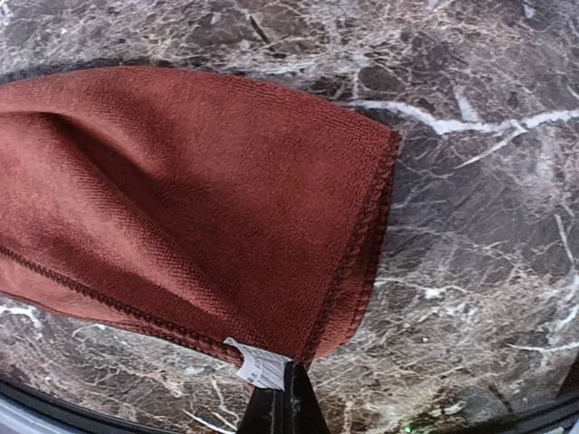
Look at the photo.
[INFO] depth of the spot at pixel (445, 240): 139 millimeters
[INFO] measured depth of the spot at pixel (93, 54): 127 millimeters
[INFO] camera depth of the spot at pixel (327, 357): 162 millimeters
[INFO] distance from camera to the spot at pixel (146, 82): 123 millimeters
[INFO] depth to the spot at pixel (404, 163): 131 millimeters
